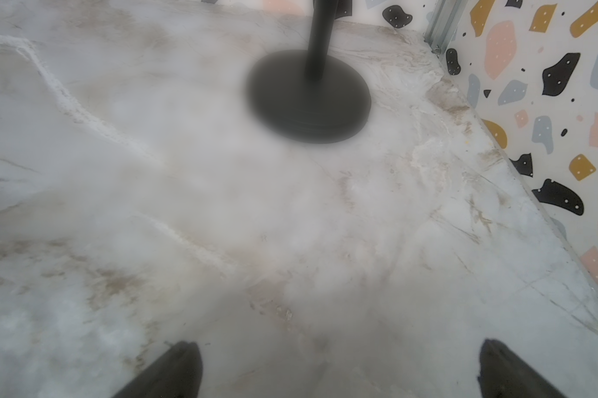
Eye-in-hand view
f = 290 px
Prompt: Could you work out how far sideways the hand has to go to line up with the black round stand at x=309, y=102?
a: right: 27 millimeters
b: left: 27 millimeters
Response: b: left: 27 millimeters

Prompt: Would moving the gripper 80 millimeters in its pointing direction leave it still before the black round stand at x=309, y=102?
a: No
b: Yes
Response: b: Yes

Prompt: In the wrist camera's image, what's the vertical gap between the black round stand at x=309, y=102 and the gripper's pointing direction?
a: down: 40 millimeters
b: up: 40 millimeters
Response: b: up: 40 millimeters

